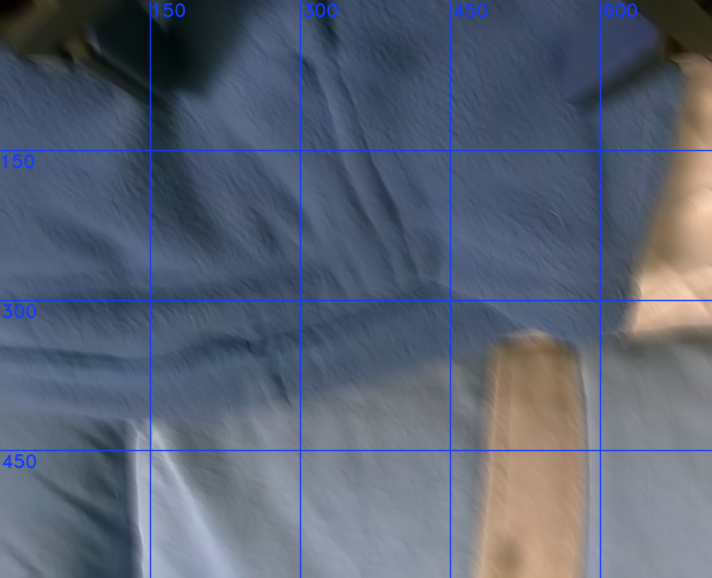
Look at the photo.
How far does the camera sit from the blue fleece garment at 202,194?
The depth is 15 cm.
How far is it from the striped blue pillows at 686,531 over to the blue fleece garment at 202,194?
Somewhere around 19 cm.
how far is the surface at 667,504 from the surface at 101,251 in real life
Approximately 20 cm.
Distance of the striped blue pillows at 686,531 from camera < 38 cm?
yes
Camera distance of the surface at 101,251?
That's 16 cm.
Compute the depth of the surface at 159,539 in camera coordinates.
21 cm or so.
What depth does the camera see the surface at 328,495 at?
20 cm from the camera.
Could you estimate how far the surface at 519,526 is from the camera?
Somewhere near 18 cm.
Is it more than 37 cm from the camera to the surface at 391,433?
no
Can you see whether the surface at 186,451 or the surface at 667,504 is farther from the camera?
Probably the surface at 186,451.
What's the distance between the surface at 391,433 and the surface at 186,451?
Roughly 8 cm in a straight line.
